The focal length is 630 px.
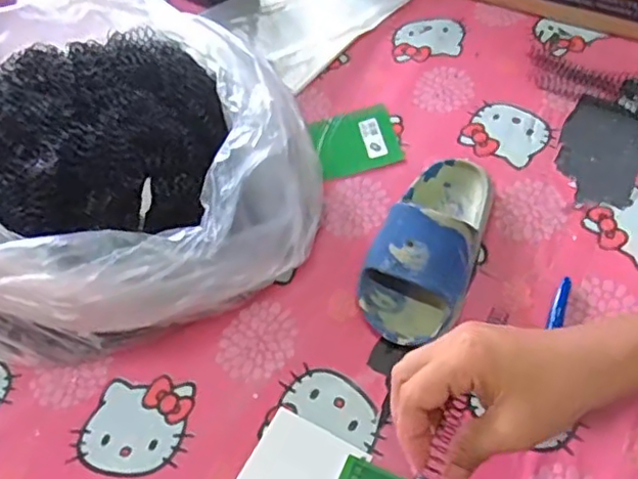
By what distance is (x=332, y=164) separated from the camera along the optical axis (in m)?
0.62

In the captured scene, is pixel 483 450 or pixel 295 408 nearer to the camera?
pixel 483 450

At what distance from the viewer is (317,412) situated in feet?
1.58

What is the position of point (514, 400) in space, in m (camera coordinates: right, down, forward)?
(0.100, 0.081, 0.317)

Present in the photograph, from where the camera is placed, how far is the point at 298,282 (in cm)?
54.7

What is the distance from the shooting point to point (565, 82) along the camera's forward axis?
23.88 inches

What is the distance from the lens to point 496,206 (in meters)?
0.55

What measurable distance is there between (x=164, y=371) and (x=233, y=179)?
6.56 inches

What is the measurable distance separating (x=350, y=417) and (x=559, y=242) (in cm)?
22.5

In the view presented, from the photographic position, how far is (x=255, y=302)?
54.5 cm

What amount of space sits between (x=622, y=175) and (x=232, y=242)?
352 mm

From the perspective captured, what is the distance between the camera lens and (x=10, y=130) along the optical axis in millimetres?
520

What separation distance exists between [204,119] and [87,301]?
0.593 ft

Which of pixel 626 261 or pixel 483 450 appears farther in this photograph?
pixel 626 261

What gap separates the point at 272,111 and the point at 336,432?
0.818ft

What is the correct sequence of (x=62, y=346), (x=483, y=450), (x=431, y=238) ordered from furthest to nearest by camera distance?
1. (x=62, y=346)
2. (x=431, y=238)
3. (x=483, y=450)

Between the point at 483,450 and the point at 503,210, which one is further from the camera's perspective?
the point at 503,210

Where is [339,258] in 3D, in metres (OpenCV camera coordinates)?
(0.020, 0.015, 0.550)

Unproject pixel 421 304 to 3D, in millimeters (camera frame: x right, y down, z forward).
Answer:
(83, 51, 500)

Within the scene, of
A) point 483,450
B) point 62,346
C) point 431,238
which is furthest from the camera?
point 62,346

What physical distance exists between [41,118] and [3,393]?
0.22m

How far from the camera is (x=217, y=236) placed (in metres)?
0.47

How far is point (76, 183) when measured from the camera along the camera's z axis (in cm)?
46.9
